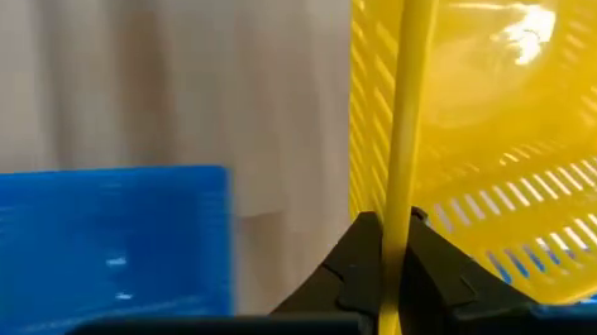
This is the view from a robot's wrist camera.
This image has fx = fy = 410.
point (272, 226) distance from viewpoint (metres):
0.378
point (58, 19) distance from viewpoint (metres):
0.329
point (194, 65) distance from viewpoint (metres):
0.362
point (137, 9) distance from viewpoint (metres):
0.349
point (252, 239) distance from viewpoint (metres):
0.371
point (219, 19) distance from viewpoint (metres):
0.372
